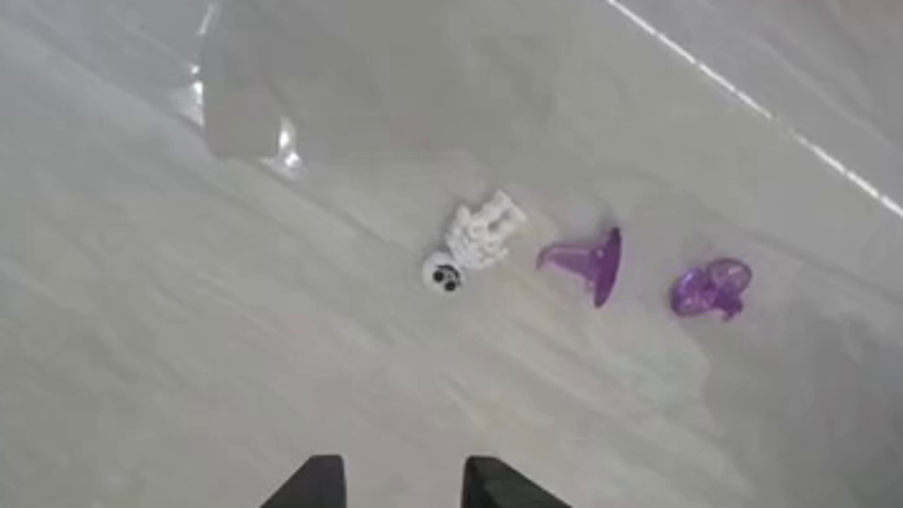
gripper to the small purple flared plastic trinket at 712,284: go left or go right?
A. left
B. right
B.
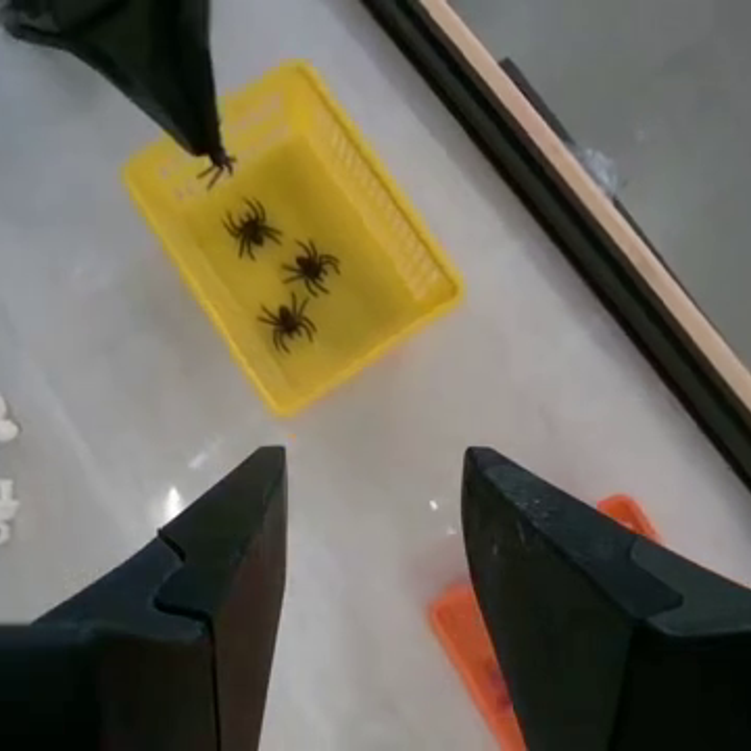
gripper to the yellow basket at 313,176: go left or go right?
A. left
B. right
A.
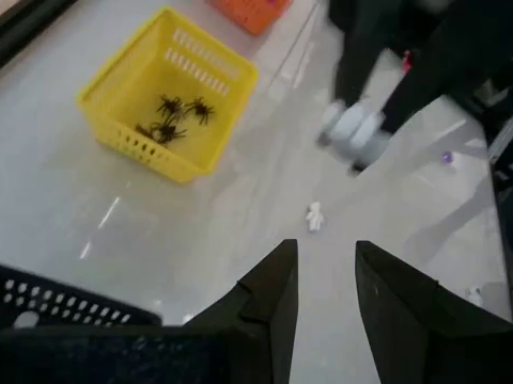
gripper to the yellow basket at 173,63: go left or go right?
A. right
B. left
B.
